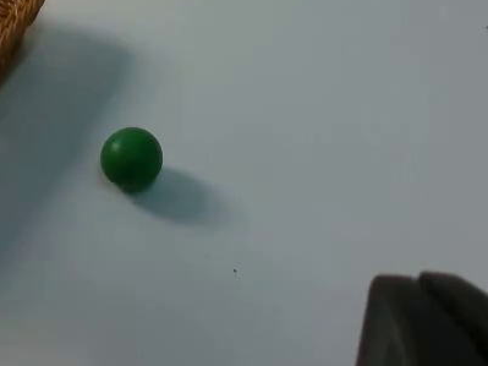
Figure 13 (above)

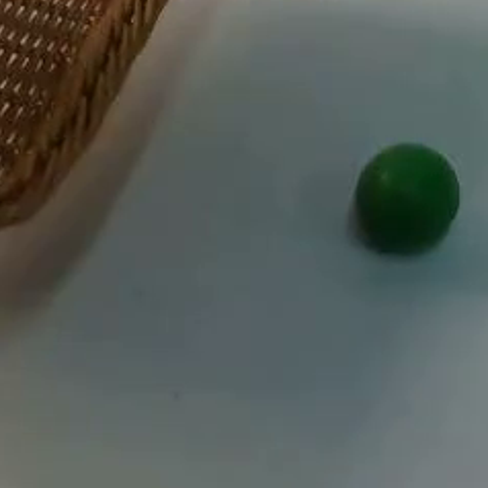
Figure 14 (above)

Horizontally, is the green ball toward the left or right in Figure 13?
left
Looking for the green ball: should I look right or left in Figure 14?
right
